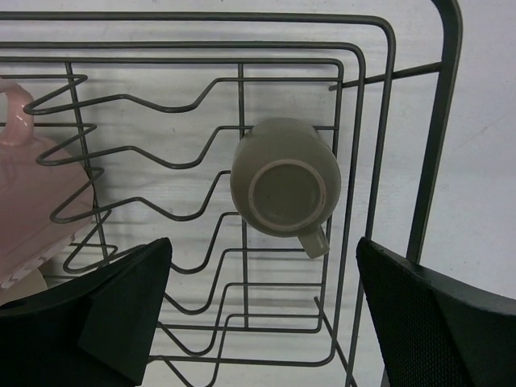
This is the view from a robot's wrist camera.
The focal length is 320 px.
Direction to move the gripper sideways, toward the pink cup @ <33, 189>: left.
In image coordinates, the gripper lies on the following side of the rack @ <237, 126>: right.
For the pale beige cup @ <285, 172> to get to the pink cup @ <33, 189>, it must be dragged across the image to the left.
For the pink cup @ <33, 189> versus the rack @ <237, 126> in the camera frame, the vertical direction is down.
